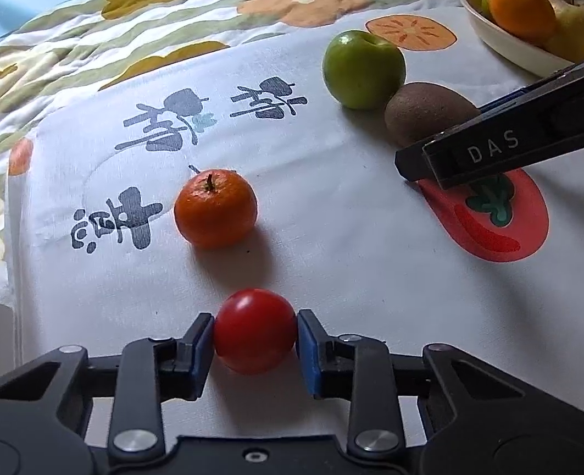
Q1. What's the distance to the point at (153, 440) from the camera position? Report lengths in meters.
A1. 0.061

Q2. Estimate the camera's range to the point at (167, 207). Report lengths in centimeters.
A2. 21.6

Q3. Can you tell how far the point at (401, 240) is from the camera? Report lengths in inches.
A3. 7.8

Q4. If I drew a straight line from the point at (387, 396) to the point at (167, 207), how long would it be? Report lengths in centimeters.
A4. 17.1

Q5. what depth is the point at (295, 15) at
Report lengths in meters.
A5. 0.763

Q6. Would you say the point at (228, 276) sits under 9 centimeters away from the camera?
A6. No

